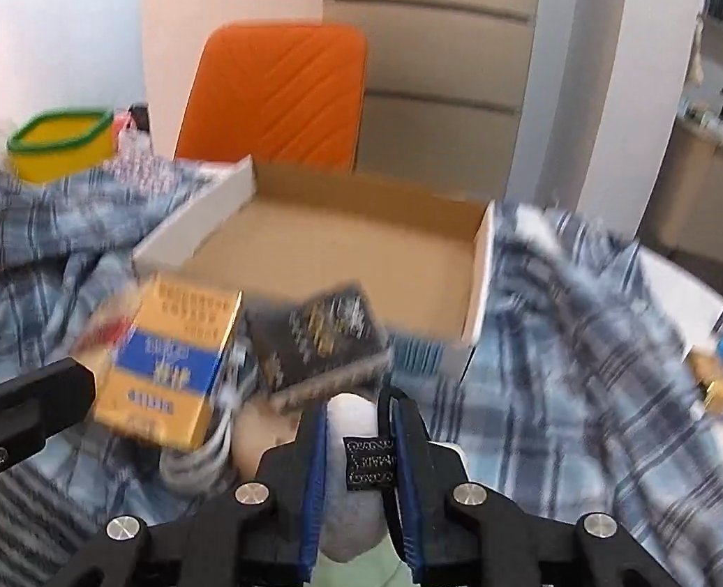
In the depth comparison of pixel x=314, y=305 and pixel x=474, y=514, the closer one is pixel x=474, y=514.
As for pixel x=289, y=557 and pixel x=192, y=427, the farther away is pixel x=192, y=427.
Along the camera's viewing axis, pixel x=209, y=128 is twenty-eight inches out.
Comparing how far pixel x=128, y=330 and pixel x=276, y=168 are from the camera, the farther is pixel x=276, y=168.
